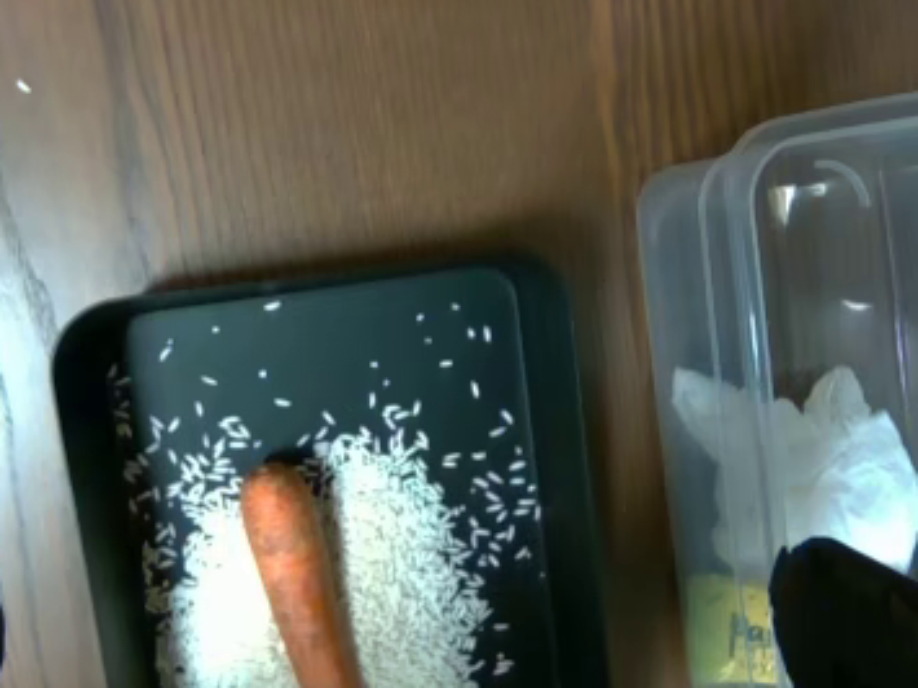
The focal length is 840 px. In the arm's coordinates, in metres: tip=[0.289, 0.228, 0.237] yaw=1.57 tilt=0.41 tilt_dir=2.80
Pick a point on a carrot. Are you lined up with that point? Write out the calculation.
Carrot: pixel (280, 521)
Spot straight below the gripper: (290, 330)
Offset right in the image ≈ -0.004 m
Offset up in the image ≈ -0.070 m
Image right, in the arm's axes = (cos(yaw), sin(yaw)) = (cos(1.57), sin(1.57)) = (0.001, 1.000)
Image up, in the arm's axes = (-sin(yaw), cos(yaw)) = (-1.000, 0.001)
Move = offset right × image right + offset up × image up = -0.004 × (0.001, 1.000) + (-0.070) × (-1.000, 0.001) = (0.070, -0.004) m
Target = tip + move = (0.289, 0.228) + (0.070, -0.004) = (0.359, 0.224) m
Distance to move = √(0.070² + (-0.004)²) = 0.070 m
Lined up (within 0.02 m)? 0.070 ≥ 0.02, so no
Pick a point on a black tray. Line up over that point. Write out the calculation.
Black tray: pixel (342, 327)
Spot straight below the gripper: (290, 330)
Offset right in the image ≈ 0.021 m
Offset up in the image ≈ 0.001 m
Image right, in the arm's axes = (cos(yaw), sin(yaw)) = (cos(1.57), sin(1.57)) = (0.001, 1.000)
Image up, in the arm's axes = (-sin(yaw), cos(yaw)) = (-1.000, 0.001)
Move = offset right × image right + offset up × image up = 0.021 × (0.001, 1.000) + 0.001 × (-1.000, 0.001) = (-0.001, 0.021) m
Target = tip + move = (0.289, 0.228) + (-0.001, 0.021) = (0.288, 0.249) m
Distance to move = √((-0.001)² + 0.021²) = 0.021 m
Lined up before the move (within 0.02 m)? 0.021 ≥ 0.02, so no
